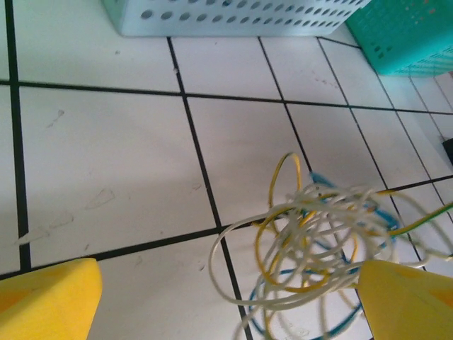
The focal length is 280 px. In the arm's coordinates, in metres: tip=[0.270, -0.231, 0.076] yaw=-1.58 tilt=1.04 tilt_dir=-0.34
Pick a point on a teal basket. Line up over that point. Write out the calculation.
Teal basket: at (405, 35)
Going straight down, the gripper lands at: (165, 290)
Offset right in the image ≈ 0.238 m
Offset up in the image ≈ 0.281 m
Image right, in the arm's axes = (cos(yaw), sin(yaw)) = (cos(-1.58), sin(-1.58)) = (-0.009, -1.000)
Image up, in the arm's axes = (-sin(yaw), cos(yaw)) = (1.000, -0.009)
Move = offset right * image right + offset up * image up = 0.238 * (-0.009, -1.000) + 0.281 * (1.000, -0.009) = (0.279, -0.241) m
Goal = tip + move = (0.270, -0.231) + (0.279, -0.241) = (0.549, -0.472) m
Length of the move = sqrt(0.279^2 + (-0.241)^2) = 0.369 m
Already lined up (within 0.02 m)? 0.369 >= 0.02, so no
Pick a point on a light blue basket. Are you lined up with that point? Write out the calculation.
Light blue basket: at (136, 18)
Going straight down, the gripper lands at: (165, 290)
Offset right in the image ≈ -0.046 m
Offset up in the image ≈ 0.160 m
Image right, in the arm's axes = (cos(yaw), sin(yaw)) = (cos(-1.58), sin(-1.58)) = (-0.009, -1.000)
Image up, in the arm's axes = (-sin(yaw), cos(yaw)) = (1.000, -0.009)
Move = offset right * image right + offset up * image up = -0.046 * (-0.009, -1.000) + 0.160 * (1.000, -0.009) = (0.160, 0.045) m
Goal = tip + move = (0.270, -0.231) + (0.160, 0.045) = (0.430, -0.186) m
Length of the move = sqrt(0.160^2 + 0.045^2) = 0.166 m
Lined up (within 0.02 m)? 0.166 >= 0.02, so no
